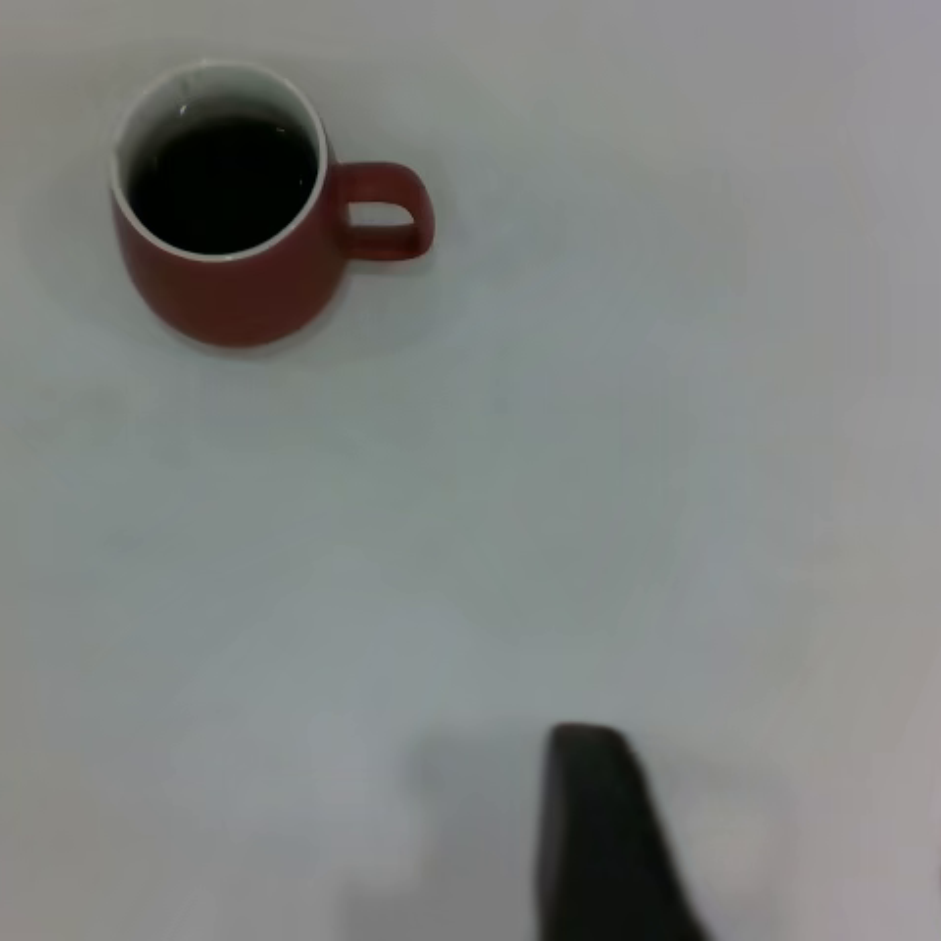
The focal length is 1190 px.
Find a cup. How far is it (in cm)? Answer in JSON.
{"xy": [255, 295], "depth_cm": 45.6}
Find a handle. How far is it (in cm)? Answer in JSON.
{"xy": [395, 185], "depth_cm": 45.9}
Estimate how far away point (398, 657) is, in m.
0.481
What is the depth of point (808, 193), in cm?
53.0
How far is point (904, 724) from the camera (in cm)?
47.2
